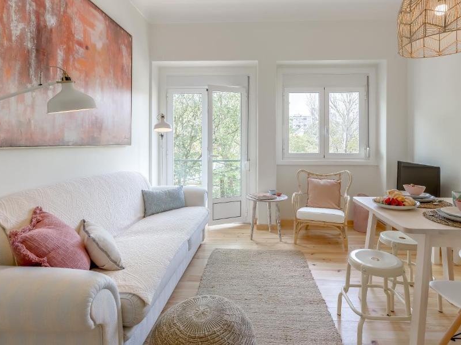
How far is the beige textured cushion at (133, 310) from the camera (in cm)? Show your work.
Opposite edges: (130, 293), (130, 327)
Actual span ≈ 17.5 cm
Apparent span = 327 - 293 = 34 px
Focal length ≈ 280 px
Depth = focal length · actual span / apparent span = 280 · 17.5 / 34 = 144.1 cm
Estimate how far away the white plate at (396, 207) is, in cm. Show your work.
Opposite edges: (373, 203), (418, 203)
Actual span ≈ 27.6 cm
Apparent span = 418 - 373 = 45 px
Depth = focal length · actual span / apparent span = 280 · 27.6 / 45 = 171.7 cm
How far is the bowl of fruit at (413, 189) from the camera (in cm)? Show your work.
Opposite edges: (403, 186), (425, 188)
Actual span ≈ 16.2 cm
Apparent span = √((425 - 403)² + (188 - 186)²) = 22 px
Depth = focal length · actual span / apparent span = 280 · 16.2 / 22 = 206.2 cm
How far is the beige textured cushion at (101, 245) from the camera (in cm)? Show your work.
Opposite edges: (85, 219), (108, 270)
Actual span ≈ 33.6 cm
Apparent span = √((108 - 85)² + (270 - 219)²) = 56 px
Depth = focal length · actual span / apparent span = 280 · 33.6 / 56 = 168.0 cm
